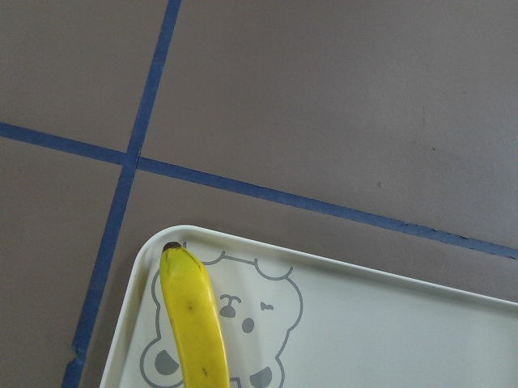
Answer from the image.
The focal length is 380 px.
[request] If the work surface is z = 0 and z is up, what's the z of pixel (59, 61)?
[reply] ~0.0 cm
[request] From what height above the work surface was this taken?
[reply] ~28.3 cm
